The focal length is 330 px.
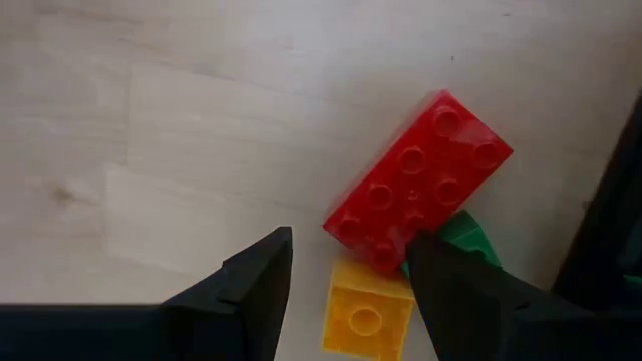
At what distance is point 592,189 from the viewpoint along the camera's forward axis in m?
0.124

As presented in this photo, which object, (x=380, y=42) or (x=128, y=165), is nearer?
(x=380, y=42)

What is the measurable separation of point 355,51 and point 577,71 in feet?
0.259

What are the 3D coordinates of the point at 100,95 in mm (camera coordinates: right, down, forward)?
(-96, -38, 141)

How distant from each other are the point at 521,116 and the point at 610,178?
4.1 cm

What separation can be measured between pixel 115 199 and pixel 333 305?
0.373 feet

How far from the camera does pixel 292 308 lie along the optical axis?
157 millimetres

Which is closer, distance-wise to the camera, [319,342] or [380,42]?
[380,42]

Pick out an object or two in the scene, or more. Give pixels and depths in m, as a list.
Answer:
- red studded brick (416, 181): 0.112 m

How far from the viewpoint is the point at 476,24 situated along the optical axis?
115mm

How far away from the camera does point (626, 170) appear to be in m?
0.117

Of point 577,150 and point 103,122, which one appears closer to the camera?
point 577,150

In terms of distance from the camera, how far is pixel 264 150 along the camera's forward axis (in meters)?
0.138

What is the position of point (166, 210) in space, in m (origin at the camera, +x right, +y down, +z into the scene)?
(-0.073, 0.013, 0.152)

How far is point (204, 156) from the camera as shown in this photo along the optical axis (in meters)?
0.142

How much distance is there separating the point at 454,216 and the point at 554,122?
5.0 centimetres

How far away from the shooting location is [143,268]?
0.163 metres

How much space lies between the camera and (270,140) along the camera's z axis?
0.136 meters
